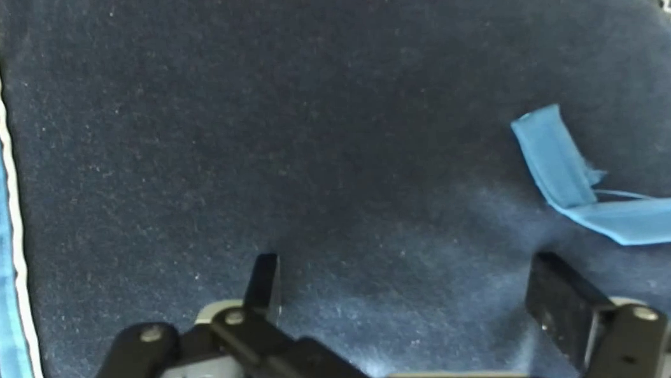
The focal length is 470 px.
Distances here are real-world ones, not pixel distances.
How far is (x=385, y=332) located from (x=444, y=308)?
0.02 metres

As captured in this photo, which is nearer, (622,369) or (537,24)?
(622,369)

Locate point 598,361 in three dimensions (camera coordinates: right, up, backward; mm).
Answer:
(51, -33, -91)

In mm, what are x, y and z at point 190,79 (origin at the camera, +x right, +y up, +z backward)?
(-54, 41, -174)

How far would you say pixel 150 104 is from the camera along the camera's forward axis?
0.574 ft

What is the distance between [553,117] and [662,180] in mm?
43

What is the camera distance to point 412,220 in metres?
0.16

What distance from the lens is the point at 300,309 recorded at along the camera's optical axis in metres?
0.16

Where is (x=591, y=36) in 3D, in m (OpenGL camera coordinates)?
(0.091, 0.054, -0.173)

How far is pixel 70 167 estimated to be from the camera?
177mm

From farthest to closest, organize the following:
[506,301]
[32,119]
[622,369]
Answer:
[32,119] > [506,301] > [622,369]

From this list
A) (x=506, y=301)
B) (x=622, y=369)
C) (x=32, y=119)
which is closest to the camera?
(x=622, y=369)

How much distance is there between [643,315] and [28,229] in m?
0.20

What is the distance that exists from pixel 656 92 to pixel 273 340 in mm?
160

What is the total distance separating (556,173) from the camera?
6.21 inches

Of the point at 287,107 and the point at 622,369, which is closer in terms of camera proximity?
the point at 622,369

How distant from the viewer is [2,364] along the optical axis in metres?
0.17

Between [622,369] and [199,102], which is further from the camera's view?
[199,102]

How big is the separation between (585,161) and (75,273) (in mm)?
186

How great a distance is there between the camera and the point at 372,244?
6.32 inches

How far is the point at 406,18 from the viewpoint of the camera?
0.564ft

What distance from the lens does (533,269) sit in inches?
6.20
